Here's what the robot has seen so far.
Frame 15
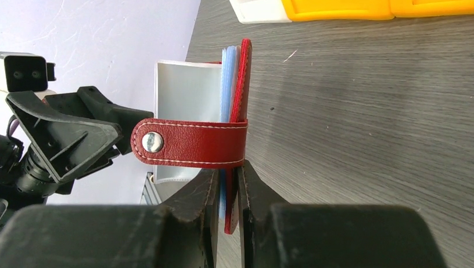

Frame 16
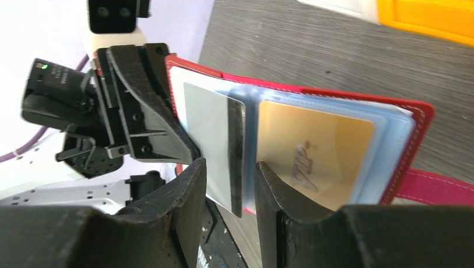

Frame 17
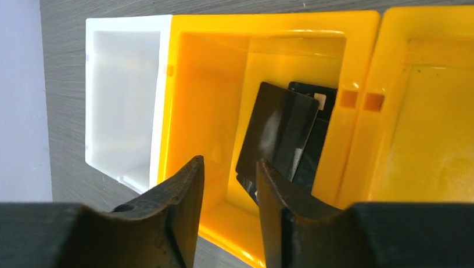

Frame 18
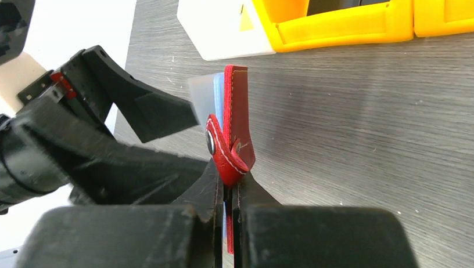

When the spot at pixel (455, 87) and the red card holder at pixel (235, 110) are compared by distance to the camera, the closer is the red card holder at pixel (235, 110).
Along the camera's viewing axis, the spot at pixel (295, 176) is 0.260m out.
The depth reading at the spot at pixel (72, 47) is 0.606m.
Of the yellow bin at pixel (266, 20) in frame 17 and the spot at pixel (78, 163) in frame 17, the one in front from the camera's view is the yellow bin at pixel (266, 20) in frame 17.
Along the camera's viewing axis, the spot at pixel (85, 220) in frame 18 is 0.033m out.
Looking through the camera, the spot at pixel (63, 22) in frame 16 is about 0.550m away.
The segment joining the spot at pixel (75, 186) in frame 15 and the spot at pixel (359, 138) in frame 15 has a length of 0.761m.
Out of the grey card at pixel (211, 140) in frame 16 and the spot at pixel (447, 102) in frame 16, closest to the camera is the grey card at pixel (211, 140) in frame 16.
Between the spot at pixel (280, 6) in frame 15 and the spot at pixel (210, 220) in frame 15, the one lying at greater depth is the spot at pixel (280, 6) in frame 15.
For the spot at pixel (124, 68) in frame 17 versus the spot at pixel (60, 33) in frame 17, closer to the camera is the spot at pixel (124, 68) in frame 17.
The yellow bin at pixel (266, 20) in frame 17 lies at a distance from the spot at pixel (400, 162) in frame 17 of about 0.121m.
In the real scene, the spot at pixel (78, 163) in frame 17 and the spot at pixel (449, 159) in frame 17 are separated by 0.514m, point to point.
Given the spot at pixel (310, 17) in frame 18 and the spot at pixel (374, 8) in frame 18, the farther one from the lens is the spot at pixel (310, 17) in frame 18.
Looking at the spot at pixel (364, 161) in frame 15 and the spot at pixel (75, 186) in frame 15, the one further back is the spot at pixel (75, 186) in frame 15.
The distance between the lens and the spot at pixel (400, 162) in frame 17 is 0.160m.
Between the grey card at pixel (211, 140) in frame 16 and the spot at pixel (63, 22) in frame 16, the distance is 0.593m.
